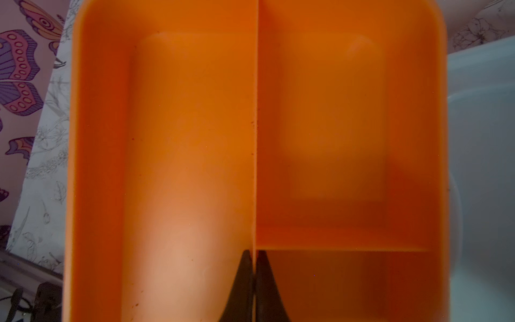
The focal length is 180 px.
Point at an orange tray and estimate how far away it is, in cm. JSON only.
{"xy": [215, 119], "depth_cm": 10.2}
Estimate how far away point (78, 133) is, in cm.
7.7
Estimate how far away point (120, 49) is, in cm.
9.2
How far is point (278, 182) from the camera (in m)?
0.10
